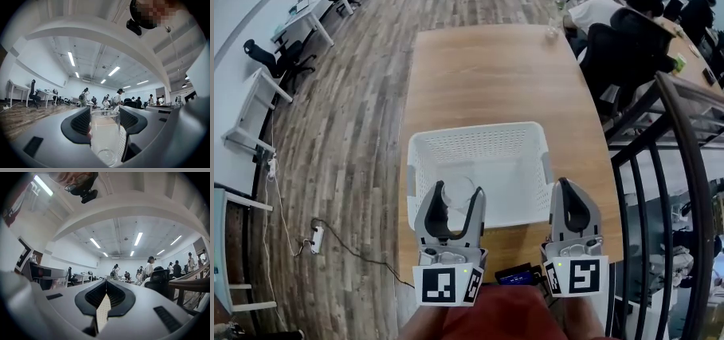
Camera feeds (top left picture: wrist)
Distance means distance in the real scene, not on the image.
- What is the direct line distance between the point at (95, 69) and the point at (126, 95)?
- approx. 507 centimeters
- If I'm looking through this camera, how far away is the point at (76, 54)?
- approx. 274 centimeters
- Does the point at (70, 42) appear deeper in the image than the point at (63, 106)? True or false?
- false
- What's the depth of the point at (91, 73) in this frame?
- approx. 494 centimeters
- Which is closer to where the photo was taken from, the point at (95, 69) or the point at (131, 87)?
- the point at (95, 69)
- How far from the camera would you say the point at (126, 95) is?
- approx. 616 centimeters
- What's the straight distance from the point at (91, 73) over to the point at (70, 42)?
- approx. 333 centimeters
- Could you tell me how far apart the point at (63, 106) and the point at (131, 87) really are?
- approx. 728 centimeters
